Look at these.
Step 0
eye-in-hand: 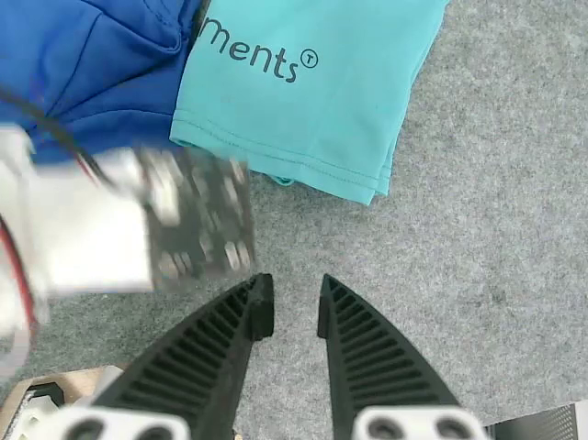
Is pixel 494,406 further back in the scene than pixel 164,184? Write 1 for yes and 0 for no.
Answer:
1
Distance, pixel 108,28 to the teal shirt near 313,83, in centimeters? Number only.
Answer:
11.7
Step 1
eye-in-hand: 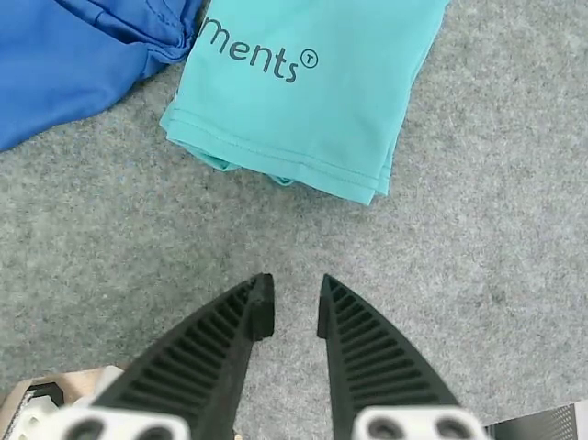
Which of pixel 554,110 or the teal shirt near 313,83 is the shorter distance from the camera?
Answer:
teal shirt near 313,83
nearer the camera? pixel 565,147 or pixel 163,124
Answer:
pixel 163,124
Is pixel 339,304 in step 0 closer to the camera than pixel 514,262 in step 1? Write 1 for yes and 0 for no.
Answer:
1
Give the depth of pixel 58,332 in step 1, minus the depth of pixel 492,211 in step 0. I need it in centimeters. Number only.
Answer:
-8.3
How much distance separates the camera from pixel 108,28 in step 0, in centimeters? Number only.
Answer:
22.3
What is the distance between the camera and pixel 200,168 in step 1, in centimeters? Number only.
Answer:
25.7
